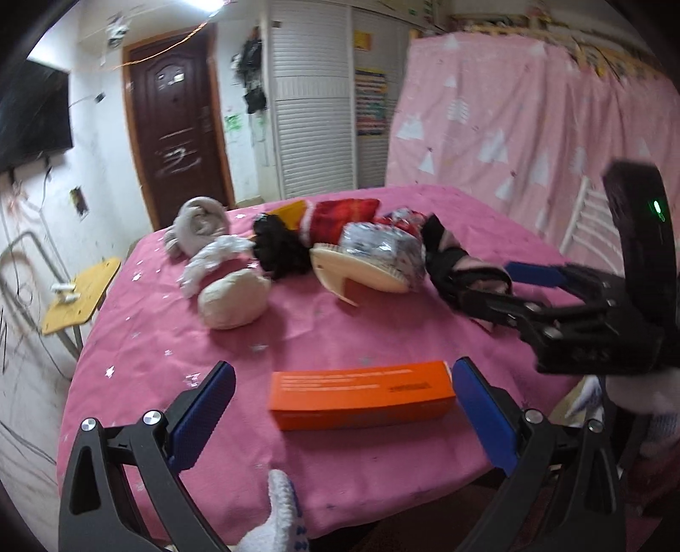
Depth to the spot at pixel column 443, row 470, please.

0.10 m

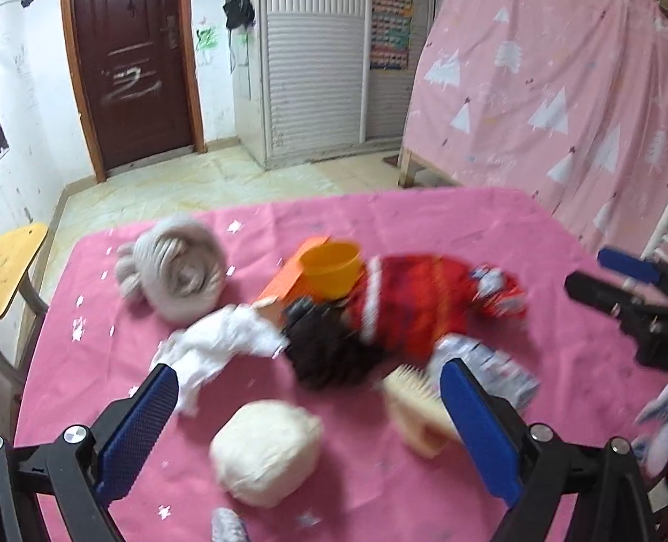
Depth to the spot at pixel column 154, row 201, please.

1.76 m

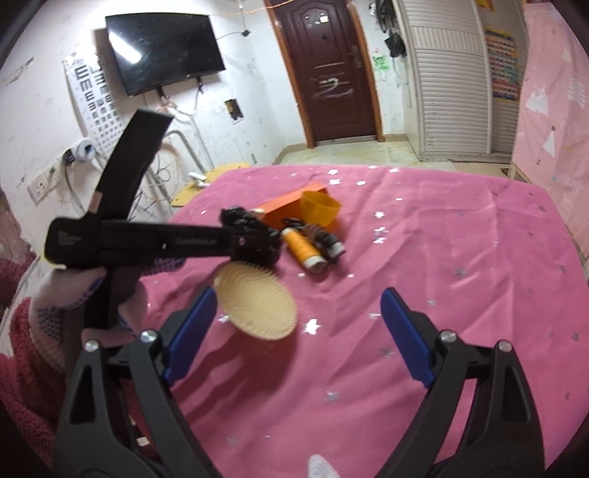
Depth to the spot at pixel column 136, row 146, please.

0.11 m

